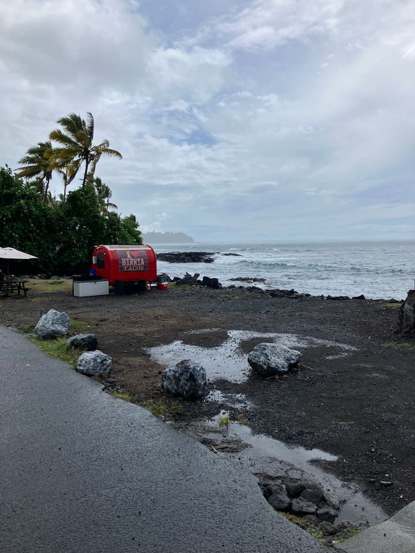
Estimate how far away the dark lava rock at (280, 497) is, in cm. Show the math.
Edge pixels: (278, 484), (278, 511)
Real size: about 24.2 cm
Apparent size = 511 - 484 = 27 px
Focal length: about 410 px
Depth = focal length * real size / apparent size = 410 * 24.2 / 27 = 367.5 cm
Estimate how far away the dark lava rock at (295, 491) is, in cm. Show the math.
Edge pixels: (285, 487), (306, 487)
Real size: about 19.2 cm
Apparent size = 306 - 285 = 21 px
Depth = focal length * real size / apparent size = 410 * 19.2 / 21 = 374.9 cm
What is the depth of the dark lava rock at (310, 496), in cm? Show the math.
Edge pixels: (303, 490), (322, 499)
Real size: about 19.2 cm
Apparent size = sqrt((322 - 303)^2 + (499 - 490)^2) = 21 px
Depth = focal length * real size / apparent size = 410 * 19.2 / 21 = 374.9 cm
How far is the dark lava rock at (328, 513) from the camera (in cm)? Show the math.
Edge pixels: (315, 514), (338, 514)
Real size: about 19.5 cm
Apparent size = 338 - 315 = 23 px
Depth = focal length * real size / apparent size = 410 * 19.5 / 23 = 347.6 cm
